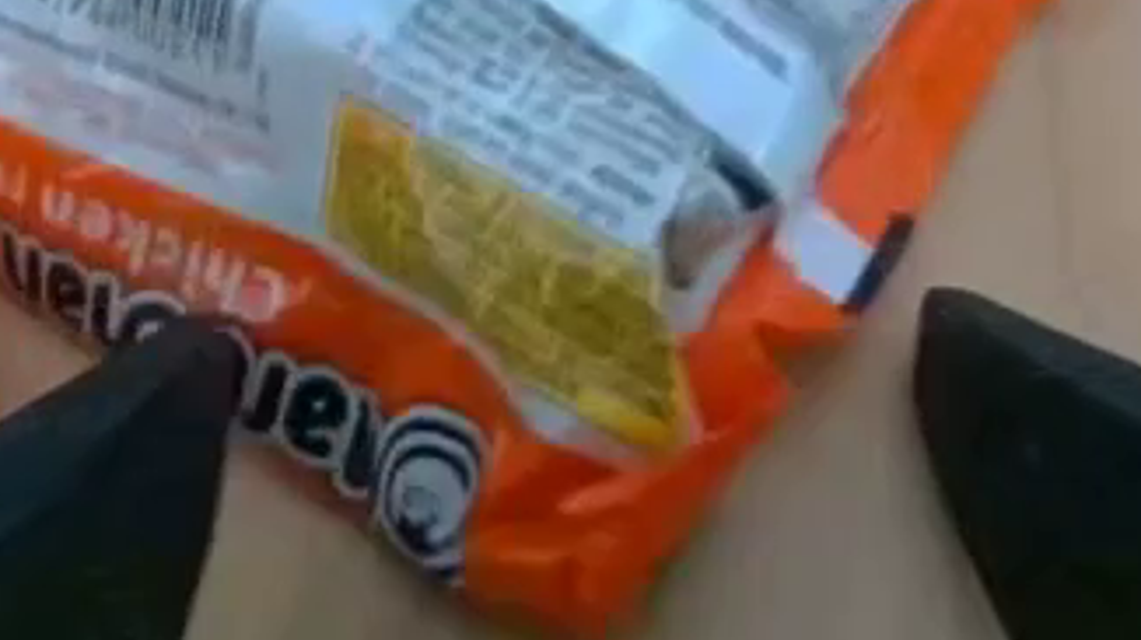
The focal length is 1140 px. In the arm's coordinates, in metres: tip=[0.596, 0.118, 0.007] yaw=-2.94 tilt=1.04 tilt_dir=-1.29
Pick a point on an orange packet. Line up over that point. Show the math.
Orange packet: at (428, 75)
Going straight down, the gripper lands at: (574, 366)
Gap right in the image ≈ -0.010 m
Gap up in the image ≈ 0.015 m
Image right, in the arm's axes = (cos(yaw), sin(yaw)) = (cos(-2.94), sin(-2.94)) = (-0.980, -0.200)
Image up, in the arm's axes = (-sin(yaw), cos(yaw)) = (0.200, -0.980)
Move = gap right * image right + gap up * image up = -0.010 * (-0.980, -0.200) + 0.015 * (0.200, -0.980) = (0.013, -0.013) m
Goal = tip + move = (0.596, 0.118) + (0.013, -0.013) = (0.609, 0.105) m
Length of the move = sqrt(0.013^2 + (-0.013)^2) = 0.018 m
Already lined up (within 0.02 m)? 0.018 < 0.02, so yes
